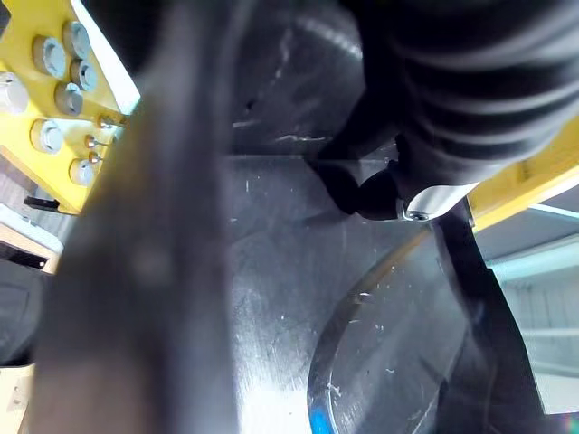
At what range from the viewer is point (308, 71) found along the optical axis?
0.079 metres

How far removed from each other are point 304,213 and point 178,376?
0.083m

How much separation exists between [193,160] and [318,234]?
71 millimetres

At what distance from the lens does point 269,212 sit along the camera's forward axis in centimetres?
11.5

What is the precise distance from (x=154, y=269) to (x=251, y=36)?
2.27 inches

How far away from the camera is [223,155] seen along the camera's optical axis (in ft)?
0.321

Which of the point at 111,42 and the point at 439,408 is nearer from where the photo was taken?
the point at 111,42

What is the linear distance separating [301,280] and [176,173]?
79mm

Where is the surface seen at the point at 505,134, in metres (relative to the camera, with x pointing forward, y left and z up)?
(0.067, -0.052, 0.023)

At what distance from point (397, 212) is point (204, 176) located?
0.289ft

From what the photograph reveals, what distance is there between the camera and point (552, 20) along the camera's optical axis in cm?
6.8

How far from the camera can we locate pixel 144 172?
6.3cm

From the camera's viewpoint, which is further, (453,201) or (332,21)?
(453,201)

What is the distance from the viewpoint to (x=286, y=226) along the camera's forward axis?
0.119 metres

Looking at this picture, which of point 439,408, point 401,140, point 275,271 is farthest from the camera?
point 439,408

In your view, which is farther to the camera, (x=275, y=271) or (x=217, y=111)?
(x=275, y=271)

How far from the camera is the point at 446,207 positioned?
0.111m

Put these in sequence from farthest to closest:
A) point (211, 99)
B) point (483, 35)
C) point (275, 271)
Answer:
point (275, 271)
point (211, 99)
point (483, 35)

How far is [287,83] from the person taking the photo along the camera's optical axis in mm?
82

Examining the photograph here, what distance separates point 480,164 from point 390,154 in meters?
0.057

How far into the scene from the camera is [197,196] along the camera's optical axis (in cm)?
7.4

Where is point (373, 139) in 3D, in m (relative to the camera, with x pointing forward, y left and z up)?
(0.119, -0.034, 0.038)

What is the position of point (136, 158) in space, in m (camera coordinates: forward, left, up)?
(0.063, 0.037, 0.015)
